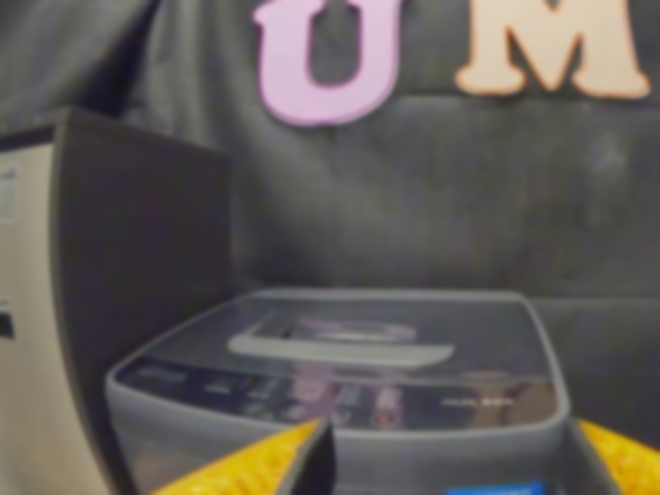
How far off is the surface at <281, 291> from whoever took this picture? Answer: 656 mm.
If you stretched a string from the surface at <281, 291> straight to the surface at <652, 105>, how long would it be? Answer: 683 mm.
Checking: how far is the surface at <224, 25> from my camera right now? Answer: 829 mm.
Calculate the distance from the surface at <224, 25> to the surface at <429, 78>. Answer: 442 mm.
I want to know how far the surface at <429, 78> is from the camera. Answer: 716 mm.
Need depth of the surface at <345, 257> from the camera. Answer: 786 mm.
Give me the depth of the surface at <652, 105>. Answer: 611 mm.
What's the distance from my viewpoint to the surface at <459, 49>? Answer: 695 mm.
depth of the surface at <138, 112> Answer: 874 mm.
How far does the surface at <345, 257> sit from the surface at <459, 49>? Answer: 443 mm.
